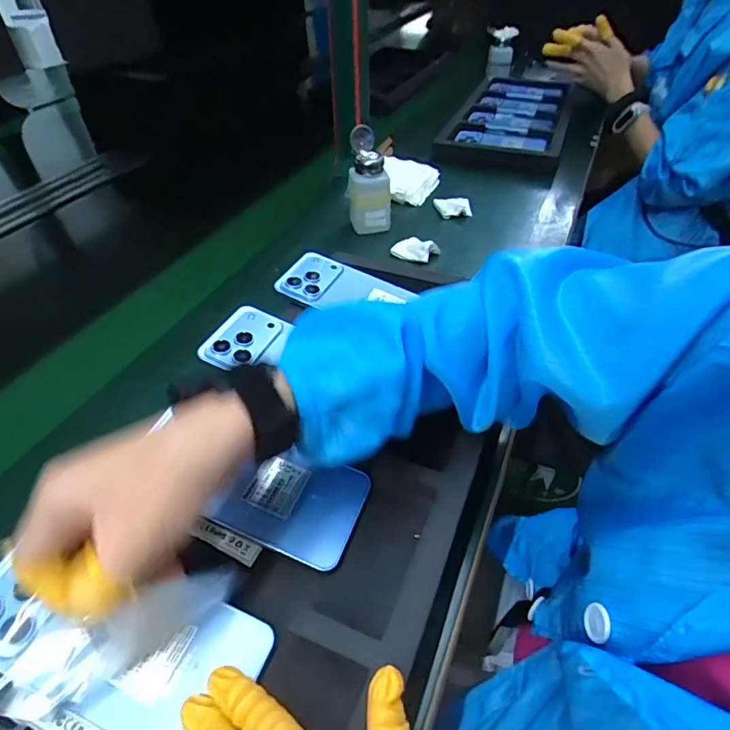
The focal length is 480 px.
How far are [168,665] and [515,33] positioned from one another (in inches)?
50.26

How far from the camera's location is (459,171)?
80.6cm

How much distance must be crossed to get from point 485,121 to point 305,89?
670mm

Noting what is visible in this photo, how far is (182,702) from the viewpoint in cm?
25.4

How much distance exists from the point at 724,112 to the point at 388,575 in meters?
0.816

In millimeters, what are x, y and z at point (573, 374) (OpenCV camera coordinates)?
(118, 6, 274)

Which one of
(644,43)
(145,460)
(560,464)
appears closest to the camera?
(145,460)

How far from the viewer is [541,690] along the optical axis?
361mm

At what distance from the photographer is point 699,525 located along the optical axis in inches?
9.04

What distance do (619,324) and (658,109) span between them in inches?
30.15

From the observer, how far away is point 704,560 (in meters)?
0.220

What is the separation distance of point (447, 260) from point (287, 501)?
16.76 inches

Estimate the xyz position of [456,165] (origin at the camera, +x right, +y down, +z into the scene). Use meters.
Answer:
(0.155, -0.337, 0.814)

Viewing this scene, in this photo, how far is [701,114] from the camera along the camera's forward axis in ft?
2.386

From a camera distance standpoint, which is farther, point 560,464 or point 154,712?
point 560,464

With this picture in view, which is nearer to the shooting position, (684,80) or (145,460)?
(145,460)

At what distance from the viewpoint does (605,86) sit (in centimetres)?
93.2

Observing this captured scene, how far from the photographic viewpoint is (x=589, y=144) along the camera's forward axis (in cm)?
89.4

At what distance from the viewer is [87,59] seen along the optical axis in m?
1.523

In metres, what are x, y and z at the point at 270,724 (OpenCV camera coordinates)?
(-0.043, 0.164, 0.220)

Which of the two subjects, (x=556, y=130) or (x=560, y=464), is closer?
(x=560, y=464)

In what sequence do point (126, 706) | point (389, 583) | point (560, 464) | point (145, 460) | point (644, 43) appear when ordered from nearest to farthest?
point (145, 460) < point (126, 706) < point (389, 583) < point (560, 464) < point (644, 43)
